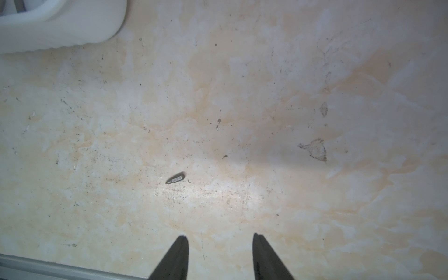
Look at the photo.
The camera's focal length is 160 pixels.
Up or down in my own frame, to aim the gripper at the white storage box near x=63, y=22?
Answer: up
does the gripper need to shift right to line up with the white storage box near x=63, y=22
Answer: no
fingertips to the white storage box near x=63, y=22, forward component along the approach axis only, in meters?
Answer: 0.086
